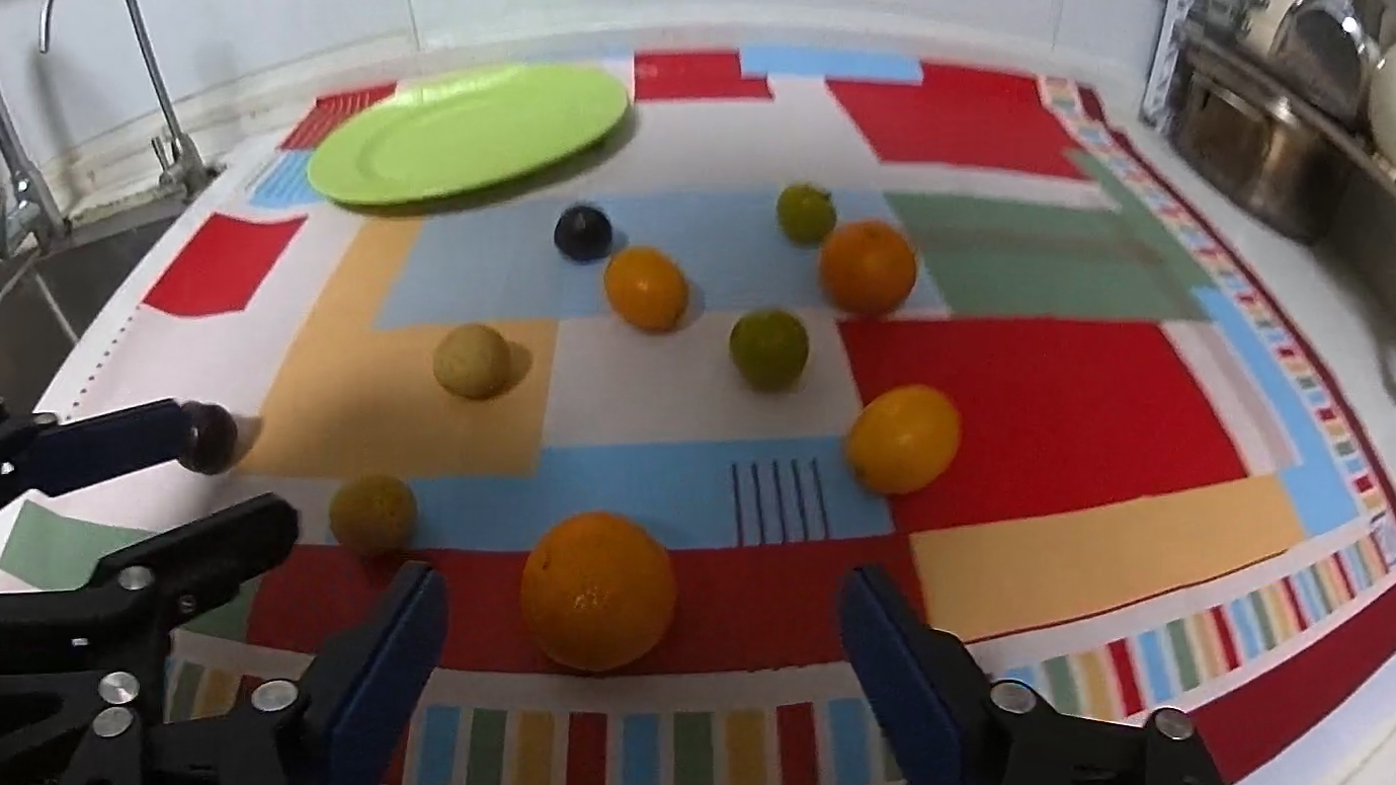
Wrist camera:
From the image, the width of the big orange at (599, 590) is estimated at 0.038 m.
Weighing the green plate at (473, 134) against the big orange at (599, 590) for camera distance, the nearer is the big orange.
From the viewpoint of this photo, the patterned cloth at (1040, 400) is 0.208 m away.
